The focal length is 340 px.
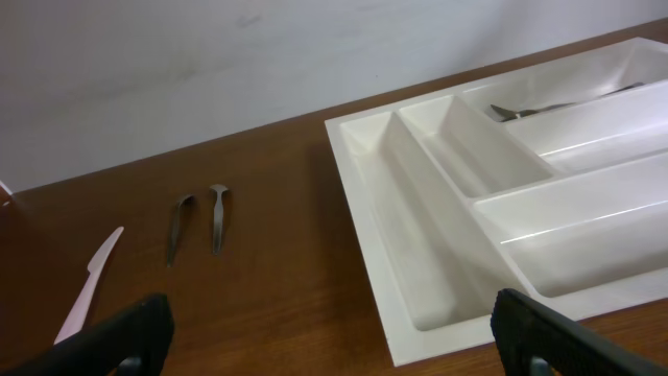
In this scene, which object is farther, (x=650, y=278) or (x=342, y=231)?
(x=342, y=231)

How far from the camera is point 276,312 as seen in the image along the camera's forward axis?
0.955 ft

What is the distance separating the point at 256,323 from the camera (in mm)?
287

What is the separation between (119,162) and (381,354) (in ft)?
1.977

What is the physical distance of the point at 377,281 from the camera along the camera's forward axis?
9.25 inches

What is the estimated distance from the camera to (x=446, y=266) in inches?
11.39

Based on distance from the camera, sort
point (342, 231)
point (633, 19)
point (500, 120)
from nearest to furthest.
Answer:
1. point (342, 231)
2. point (500, 120)
3. point (633, 19)

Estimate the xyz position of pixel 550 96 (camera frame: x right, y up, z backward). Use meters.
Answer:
(0.293, 0.126, -0.458)

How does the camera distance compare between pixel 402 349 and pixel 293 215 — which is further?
pixel 293 215

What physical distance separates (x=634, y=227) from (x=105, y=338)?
36.3 cm

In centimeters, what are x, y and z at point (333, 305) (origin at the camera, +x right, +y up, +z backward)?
(-0.2, -9.8, -28.4)

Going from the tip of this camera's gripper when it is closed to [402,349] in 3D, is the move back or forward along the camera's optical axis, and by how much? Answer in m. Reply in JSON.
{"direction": "forward", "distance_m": 0.100}

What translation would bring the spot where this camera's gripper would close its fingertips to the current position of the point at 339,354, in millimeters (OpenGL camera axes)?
(4, -89, -154)

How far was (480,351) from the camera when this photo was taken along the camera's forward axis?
227 mm

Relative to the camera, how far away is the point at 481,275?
25.7 cm

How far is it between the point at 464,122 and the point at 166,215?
0.402 metres

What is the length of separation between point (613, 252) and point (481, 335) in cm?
15.5

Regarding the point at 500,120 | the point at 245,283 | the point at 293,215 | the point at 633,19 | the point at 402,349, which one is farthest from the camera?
the point at 633,19

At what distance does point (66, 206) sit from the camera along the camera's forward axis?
53.5cm

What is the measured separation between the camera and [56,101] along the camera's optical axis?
55.5 cm

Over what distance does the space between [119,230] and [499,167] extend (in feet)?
1.541

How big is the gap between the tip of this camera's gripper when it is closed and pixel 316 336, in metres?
0.189

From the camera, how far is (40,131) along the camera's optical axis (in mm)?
577

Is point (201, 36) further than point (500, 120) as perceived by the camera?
Yes

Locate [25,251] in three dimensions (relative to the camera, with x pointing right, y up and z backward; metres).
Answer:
(-0.422, -0.084, -0.456)

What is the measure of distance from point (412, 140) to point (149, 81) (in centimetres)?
44.7

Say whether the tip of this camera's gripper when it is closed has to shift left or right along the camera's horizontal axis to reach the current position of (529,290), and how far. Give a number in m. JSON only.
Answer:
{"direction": "right", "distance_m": 0.121}
